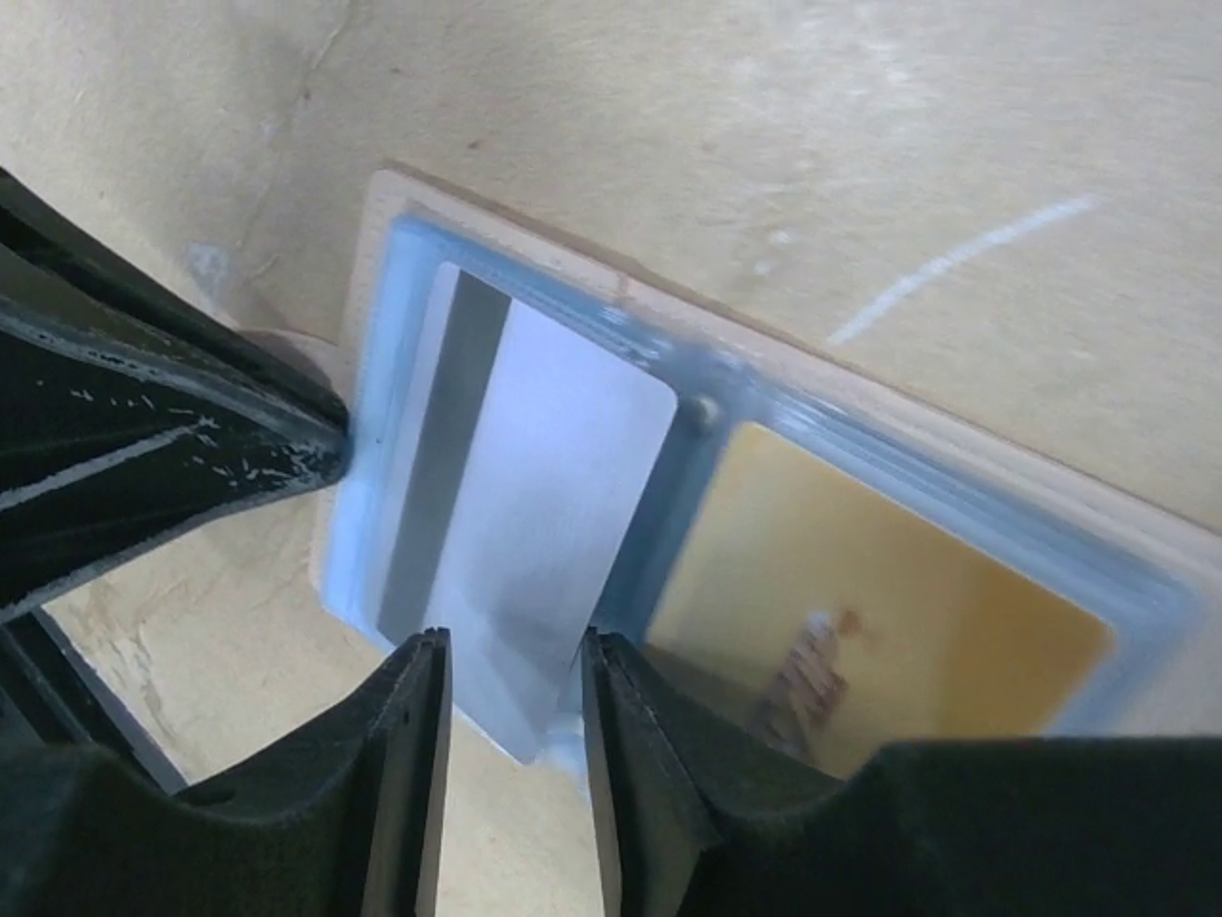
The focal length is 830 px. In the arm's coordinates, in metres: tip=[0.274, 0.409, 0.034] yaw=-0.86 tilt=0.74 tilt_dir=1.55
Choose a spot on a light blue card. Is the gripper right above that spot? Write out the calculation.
Light blue card: pixel (527, 495)
Where the gripper would land: (568, 632)
Error right in the picture ≈ -0.009 m
Error up in the picture ≈ 0.026 m
Picture right, in the arm's axes = (cos(yaw), sin(yaw)) = (cos(-0.86), sin(-0.86)) = (0.652, -0.758)
Picture up, in the arm's axes = (-sin(yaw), cos(yaw)) = (0.758, 0.652)
Move = error right × picture right + error up × picture up = -0.009 × (0.652, -0.758) + 0.026 × (0.758, 0.652) = (0.014, 0.024) m
Target = tip + move = (0.274, 0.409) + (0.014, 0.024) = (0.288, 0.433) m
Distance to move = √(0.014² + 0.024²) = 0.028 m
Lined up (within 0.02 m)? 0.028 ≥ 0.02, so no
